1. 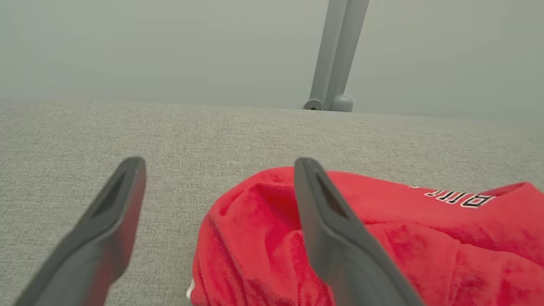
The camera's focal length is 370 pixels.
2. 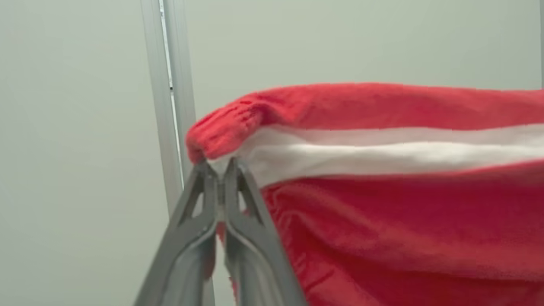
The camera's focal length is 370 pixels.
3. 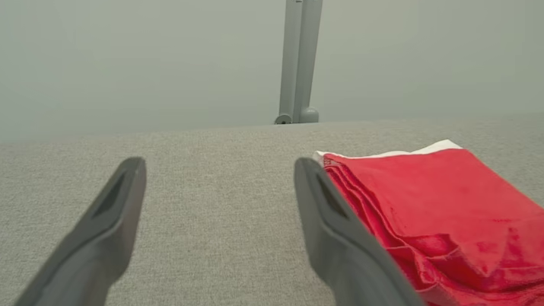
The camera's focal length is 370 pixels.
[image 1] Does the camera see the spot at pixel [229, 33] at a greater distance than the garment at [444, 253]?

Yep

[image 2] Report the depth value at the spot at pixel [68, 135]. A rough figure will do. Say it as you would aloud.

Fifty-seven centimetres

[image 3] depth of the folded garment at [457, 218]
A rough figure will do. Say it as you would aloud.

Twenty-seven centimetres

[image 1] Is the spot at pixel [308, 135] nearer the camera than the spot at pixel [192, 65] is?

Yep

